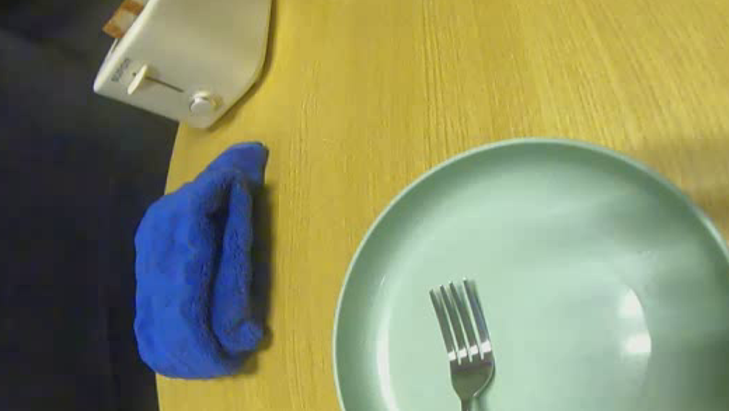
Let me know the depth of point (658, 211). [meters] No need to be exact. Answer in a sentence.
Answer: From where the picture was taken, point (658, 211) is about 0.15 meters away.
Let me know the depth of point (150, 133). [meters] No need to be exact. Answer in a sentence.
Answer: From where the picture was taken, point (150, 133) is about 0.72 meters away.
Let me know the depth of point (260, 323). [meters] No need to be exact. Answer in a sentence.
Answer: From where the picture was taken, point (260, 323) is about 0.31 meters away.
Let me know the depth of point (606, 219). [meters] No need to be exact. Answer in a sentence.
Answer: From where the picture was taken, point (606, 219) is about 0.17 meters away.
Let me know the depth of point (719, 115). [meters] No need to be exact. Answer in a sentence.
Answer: From where the picture was taken, point (719, 115) is about 0.16 meters away.
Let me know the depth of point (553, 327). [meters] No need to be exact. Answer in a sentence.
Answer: From where the picture was taken, point (553, 327) is about 0.17 meters away.
